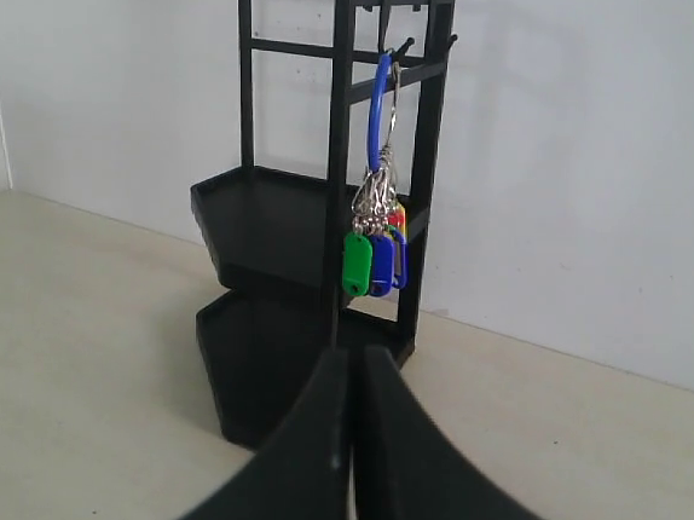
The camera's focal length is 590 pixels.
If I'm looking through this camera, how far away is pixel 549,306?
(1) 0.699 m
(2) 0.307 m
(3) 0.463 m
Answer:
(1)
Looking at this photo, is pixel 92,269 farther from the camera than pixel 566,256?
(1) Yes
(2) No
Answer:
(1)
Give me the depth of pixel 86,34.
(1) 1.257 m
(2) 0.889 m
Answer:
(2)
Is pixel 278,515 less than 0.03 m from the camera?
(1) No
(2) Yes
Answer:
(1)
